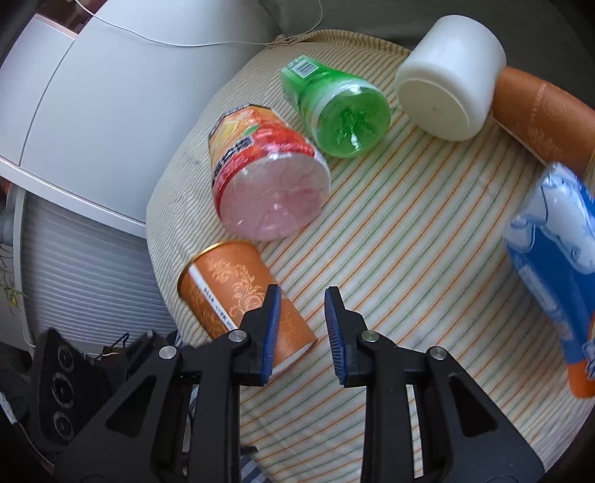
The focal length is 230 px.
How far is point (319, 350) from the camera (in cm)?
14.5
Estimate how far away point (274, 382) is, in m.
0.153
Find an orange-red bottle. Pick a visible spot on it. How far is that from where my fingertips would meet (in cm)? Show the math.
Where the fingertips would meet: at (300, 298), depth: about 12.9 cm
Orange-red bottle: at (268, 186), depth: about 13.7 cm
Ahead = object depth - fingertip depth = 13.7 - 12.9 = 0.8 cm
Right of the fingertips: about -2.0 cm
Down from the fingertips: about -6.6 cm
Total distance = sqrt(ahead^2 + right^2 + down^2) = sqrt(0.8^2 + (-2.0)^2 + (-6.6)^2) = 6.9 cm
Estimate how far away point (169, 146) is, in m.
0.438
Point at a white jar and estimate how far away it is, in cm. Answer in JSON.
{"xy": [450, 74], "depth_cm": 8.4}
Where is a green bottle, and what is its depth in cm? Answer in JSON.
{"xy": [335, 112], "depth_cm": 13.6}
